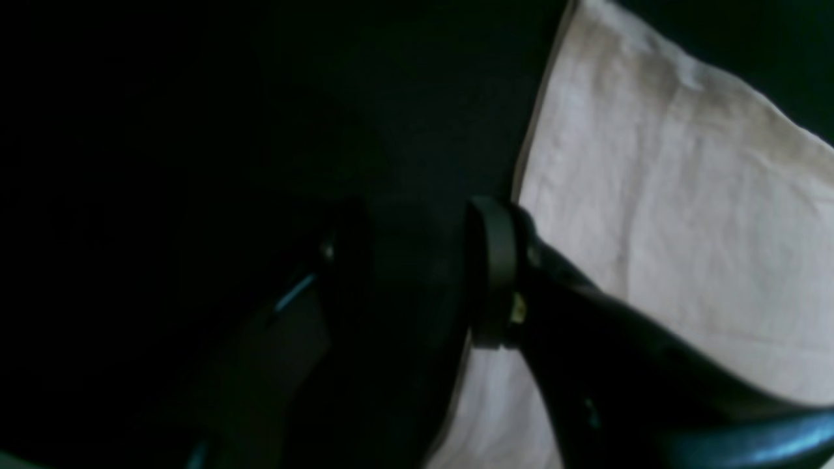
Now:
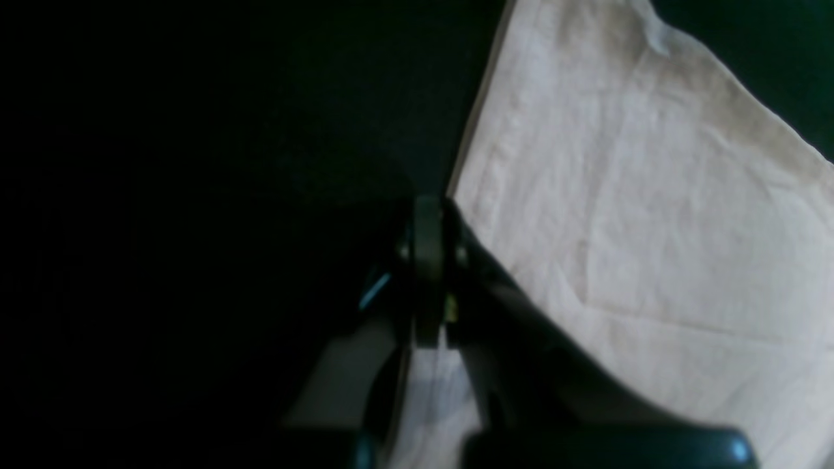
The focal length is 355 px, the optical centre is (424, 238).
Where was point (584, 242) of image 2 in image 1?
[625, 257]
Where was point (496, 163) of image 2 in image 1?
[545, 191]
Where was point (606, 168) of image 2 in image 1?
[645, 192]
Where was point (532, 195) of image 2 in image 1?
[575, 218]
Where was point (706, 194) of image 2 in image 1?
[748, 211]
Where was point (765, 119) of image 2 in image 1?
[809, 138]
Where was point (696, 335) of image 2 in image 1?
[745, 345]
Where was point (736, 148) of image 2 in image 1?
[779, 167]
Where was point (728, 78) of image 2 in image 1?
[766, 105]
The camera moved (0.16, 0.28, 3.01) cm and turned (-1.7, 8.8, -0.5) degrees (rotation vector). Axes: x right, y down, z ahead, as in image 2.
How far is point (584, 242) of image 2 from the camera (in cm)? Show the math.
Same point in image 1: (625, 257)
Lens distortion: small
With the camera's turn undone = (625, 257) rotated by (1.7, -8.8, 0.5) degrees = (558, 247)
Shift in x = 558 - 584 = -26 px
Pixels from centre = 558 - 424 = 134 px
Depth = (focal length × move right - pixels from centre × move ahead) / shift = (355 × 0.16 - 134 × 3.01) / (-26) = (56.8 - 403.34) / (-26) = -346.54 / (-26) = 13.3 cm
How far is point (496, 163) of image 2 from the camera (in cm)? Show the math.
Same point in image 1: (545, 191)
Lens distortion: small
With the camera's turn undone = (545, 191) rotated by (1.7, -8.8, 0.5) degrees = (488, 183)
Shift in y = 183 - 163 = 20 px
Pixels from centre = 183 - 238 = -55 px
Depth = (focal length × move down - pixels from centre × move ahead) / shift = (355 × 0.28 - (-55) × 3.01) / 20 = (99.4 - (-165.55)) / 20 = 264.95 / 20 = 13.2 cm
